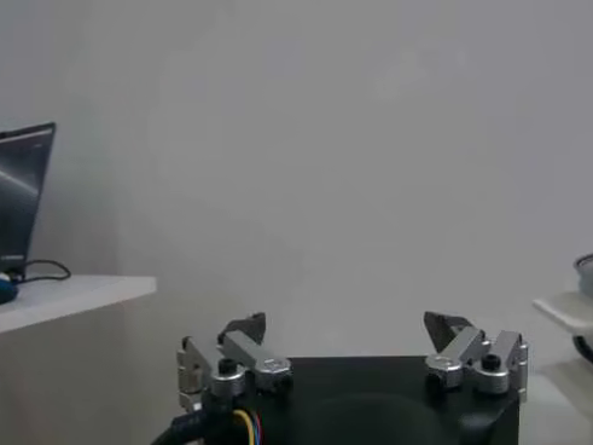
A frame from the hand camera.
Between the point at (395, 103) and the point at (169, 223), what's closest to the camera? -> the point at (395, 103)
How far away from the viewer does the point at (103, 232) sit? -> 77.4 cm
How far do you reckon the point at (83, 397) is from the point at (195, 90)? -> 63.6 cm
